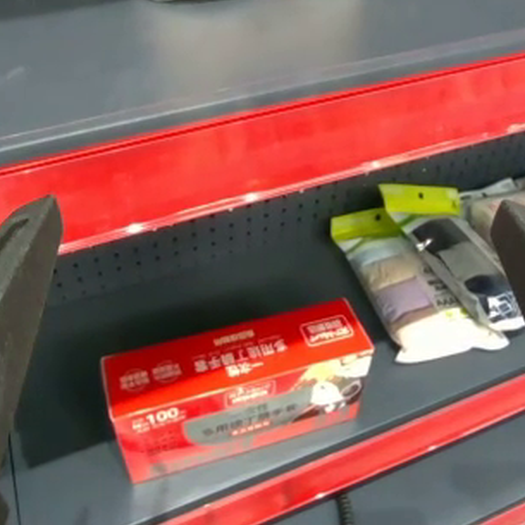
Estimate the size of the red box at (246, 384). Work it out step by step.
Physical size ≈ 24.3 cm
Endpoints: (111, 423), (373, 348)
Size in the image = √((373 − 111)² + (423 − 348)²) = 273 px
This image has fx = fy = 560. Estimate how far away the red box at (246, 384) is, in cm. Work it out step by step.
Distance from the camera = focal length × physical size / size in the image = 560 × 24.3 / 273 = 49.8 cm
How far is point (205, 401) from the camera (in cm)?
49.6
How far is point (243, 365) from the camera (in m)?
0.508
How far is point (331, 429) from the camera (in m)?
0.593
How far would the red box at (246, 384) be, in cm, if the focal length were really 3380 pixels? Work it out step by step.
Distance from the camera = focal length × physical size / size in the image = 3380 × 24.3 / 273 = 300.9 cm
